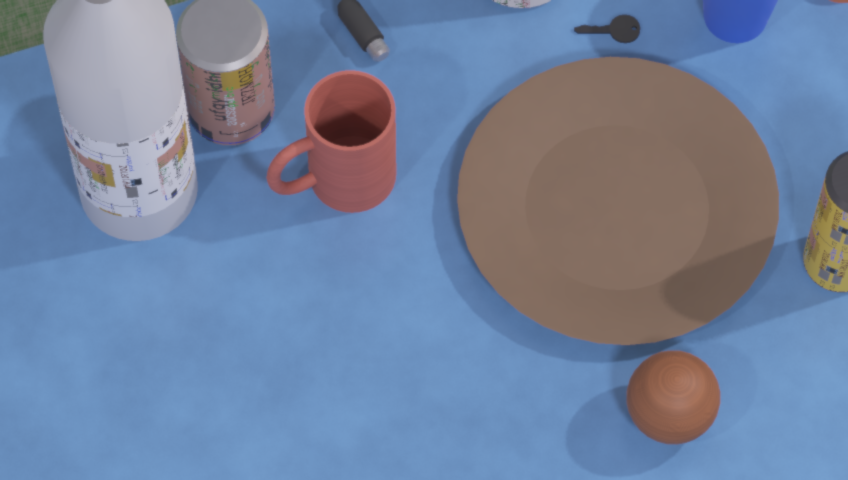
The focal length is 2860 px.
Next, the distance between the can at (226, 69) and the ball at (673, 397).
(a) 39 centimetres
(b) 61 centimetres
a
At what distance from the camera does the plug at (363, 29) appear?
(a) 435 centimetres
(b) 1737 centimetres
(c) 869 centimetres
(d) 217 centimetres
d
Depth reading at the ball at (673, 397)?
(a) 420 centimetres
(b) 95 centimetres
(c) 199 centimetres
c
From where the camera sits, does the surface at (170, 0) lie nearer than the key at (615, 29)?
(a) Yes
(b) No
b
How long would a straight line from the key at (615, 29) to the plug at (363, 29) be?
(a) 37 centimetres
(b) 19 centimetres
b
